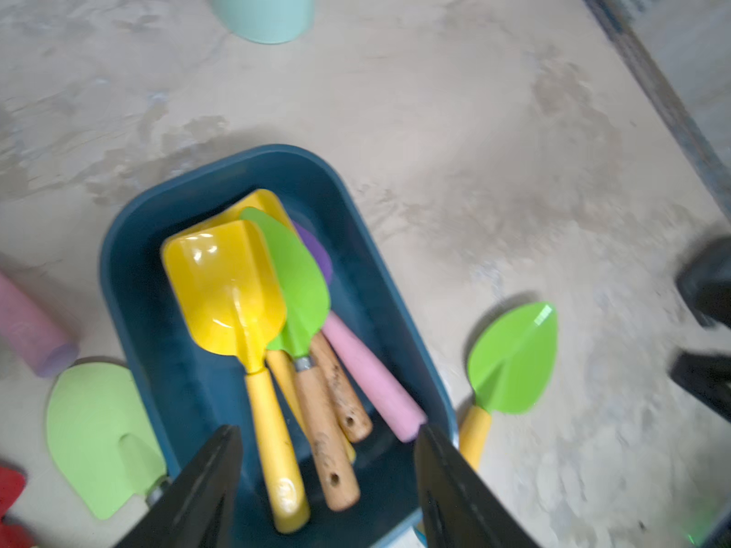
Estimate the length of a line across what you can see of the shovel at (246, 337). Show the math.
True size ≈ 17.7 cm
Opposite edges: (205, 229), (303, 485)
Apparent size = √((303 − 205)² + (485 − 229)²) = 274 px
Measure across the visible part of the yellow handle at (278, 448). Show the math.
True size ≈ 2.2 cm
Opposite edges: (259, 453), (292, 446)
Apparent size = √((292 − 259)² + (453 − 446)²) = 34 px
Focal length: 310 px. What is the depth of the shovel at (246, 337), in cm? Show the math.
Depth = focal length × true size / apparent size = 310 × 17.7 / 274 = 20.0 cm
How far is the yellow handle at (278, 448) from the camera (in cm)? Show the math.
Depth = focal length × true size / apparent size = 310 × 2.2 / 34 = 20.1 cm
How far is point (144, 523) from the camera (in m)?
0.061
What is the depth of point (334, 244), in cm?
26.2
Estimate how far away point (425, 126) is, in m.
0.308
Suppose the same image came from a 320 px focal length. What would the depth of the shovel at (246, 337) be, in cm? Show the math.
Depth = focal length × true size / apparent size = 320 × 17.7 / 274 = 20.7 cm
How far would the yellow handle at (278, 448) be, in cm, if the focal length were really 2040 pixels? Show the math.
Depth = focal length × true size / apparent size = 2040 × 2.2 / 34 = 132.0 cm
